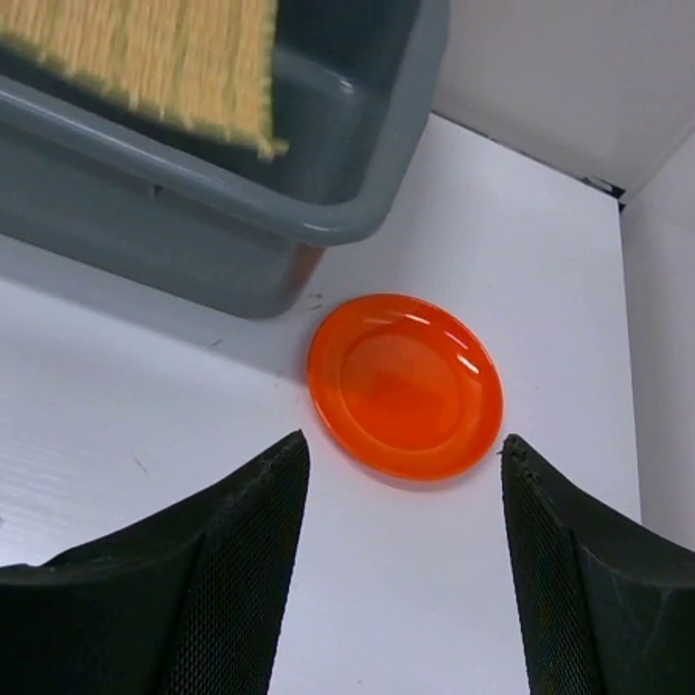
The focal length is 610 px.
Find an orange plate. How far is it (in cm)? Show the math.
Location: (405, 381)
Opposite edges: (340, 306), (468, 466)
Size in the image = sqrt((468 - 340)^2 + (466 - 306)^2) = 205 px
Real size ≈ 15.1 cm
Distance from the camera = focal length * real size / size in the image = 610 * 15.1 / 205 = 44.9 cm
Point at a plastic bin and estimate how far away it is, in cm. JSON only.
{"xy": [25, 156], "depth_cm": 31.5}
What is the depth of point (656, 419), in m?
0.555
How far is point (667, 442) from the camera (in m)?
0.532
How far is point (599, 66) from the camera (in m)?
0.610
